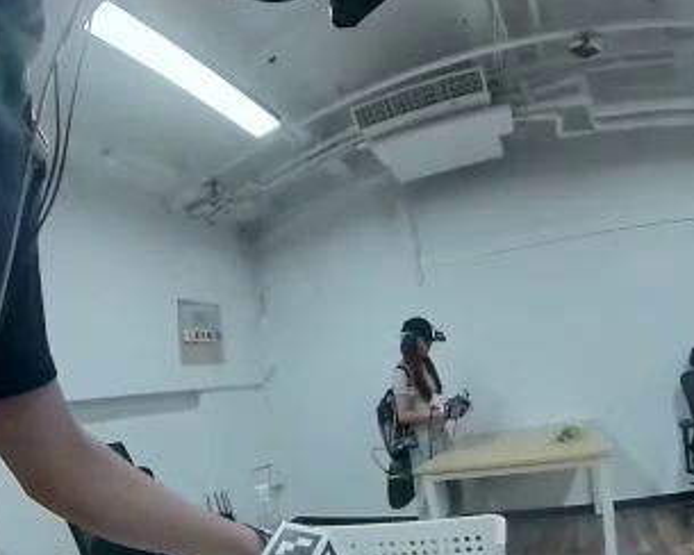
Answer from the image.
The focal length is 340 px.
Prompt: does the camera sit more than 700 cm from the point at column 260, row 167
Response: No.

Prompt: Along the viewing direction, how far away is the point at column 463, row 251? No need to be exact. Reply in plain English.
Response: Roughly 275 cm.

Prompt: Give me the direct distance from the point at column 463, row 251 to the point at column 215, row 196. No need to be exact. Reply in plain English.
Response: I get 202 cm.

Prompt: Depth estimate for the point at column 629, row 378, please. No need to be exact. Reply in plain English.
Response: 177 cm or so.

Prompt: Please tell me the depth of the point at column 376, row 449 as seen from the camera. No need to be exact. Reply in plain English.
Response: Around 276 cm.

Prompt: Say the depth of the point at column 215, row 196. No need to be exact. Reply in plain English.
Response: Approximately 302 cm.

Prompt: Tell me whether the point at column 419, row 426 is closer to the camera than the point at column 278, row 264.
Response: Yes.

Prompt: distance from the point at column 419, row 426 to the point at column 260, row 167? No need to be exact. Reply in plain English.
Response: About 259 cm apart.

